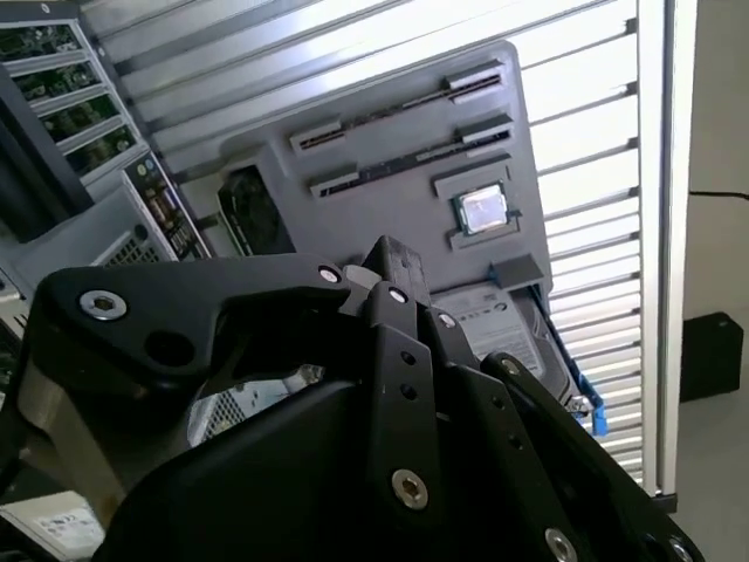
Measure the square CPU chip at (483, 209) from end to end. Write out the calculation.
Real span ≈ 3.6 cm
Opposite edges: (459, 217), (506, 202)
Span in pixels = √((506 − 459)² + (217 − 202)²) = 49 px
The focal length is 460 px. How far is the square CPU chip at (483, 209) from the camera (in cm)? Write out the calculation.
Distance = focal length × real span / span in pixels = 460 × 3.6 / 49 = 33.8 cm
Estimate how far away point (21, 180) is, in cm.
20.2
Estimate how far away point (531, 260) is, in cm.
36.7
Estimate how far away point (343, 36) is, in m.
0.30
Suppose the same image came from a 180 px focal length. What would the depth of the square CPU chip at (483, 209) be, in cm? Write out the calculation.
Distance = focal length × real span / span in pixels = 180 × 3.6 / 49 = 13.2 cm
